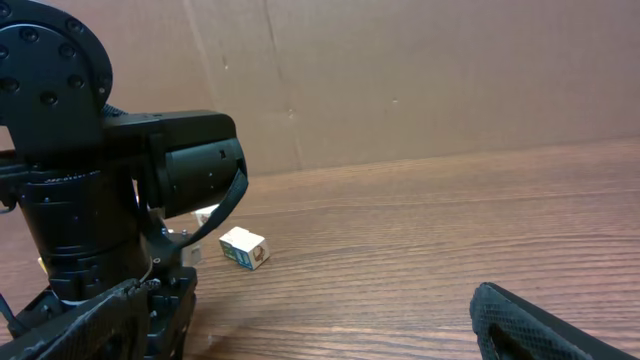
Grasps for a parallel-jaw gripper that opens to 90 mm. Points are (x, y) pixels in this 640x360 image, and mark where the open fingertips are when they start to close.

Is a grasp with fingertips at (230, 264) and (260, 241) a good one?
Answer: Yes

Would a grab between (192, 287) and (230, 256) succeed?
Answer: No

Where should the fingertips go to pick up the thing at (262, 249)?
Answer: [[216, 266], [260, 234]]

